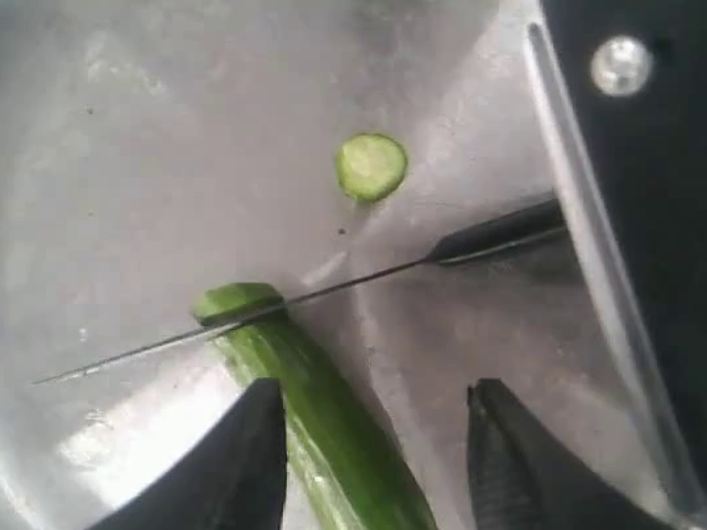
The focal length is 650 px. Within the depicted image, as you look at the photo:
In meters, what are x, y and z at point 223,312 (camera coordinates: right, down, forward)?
(-0.036, 0.013, 0.180)

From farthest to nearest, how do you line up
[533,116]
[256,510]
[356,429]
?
1. [533,116]
2. [356,429]
3. [256,510]

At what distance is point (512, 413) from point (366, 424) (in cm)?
8.4

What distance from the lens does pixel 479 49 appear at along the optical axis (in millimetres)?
218

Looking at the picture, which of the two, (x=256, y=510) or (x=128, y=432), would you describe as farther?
(x=128, y=432)

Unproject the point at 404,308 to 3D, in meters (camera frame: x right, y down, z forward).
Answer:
(0.016, 0.014, 0.206)

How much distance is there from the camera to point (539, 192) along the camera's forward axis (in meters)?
0.212

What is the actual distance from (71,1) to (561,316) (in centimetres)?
18.6

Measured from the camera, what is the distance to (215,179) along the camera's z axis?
0.206 metres

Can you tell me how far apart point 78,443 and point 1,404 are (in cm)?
2.5

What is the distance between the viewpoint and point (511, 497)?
3.53 inches

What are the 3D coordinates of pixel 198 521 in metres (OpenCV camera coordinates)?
(-0.017, 0.029, 0.074)

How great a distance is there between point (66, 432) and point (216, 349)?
0.052 m

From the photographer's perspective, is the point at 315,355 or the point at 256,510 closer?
the point at 256,510

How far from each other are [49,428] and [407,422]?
10.6 centimetres

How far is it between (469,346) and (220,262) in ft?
0.272

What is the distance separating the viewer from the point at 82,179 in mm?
204

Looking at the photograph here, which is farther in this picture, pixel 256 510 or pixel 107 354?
pixel 107 354

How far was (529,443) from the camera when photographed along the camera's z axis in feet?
0.301

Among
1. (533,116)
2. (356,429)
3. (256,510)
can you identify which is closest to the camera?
(256,510)

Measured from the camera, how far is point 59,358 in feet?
0.642

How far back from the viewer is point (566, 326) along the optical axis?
21.1cm

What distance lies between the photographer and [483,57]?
0.714ft
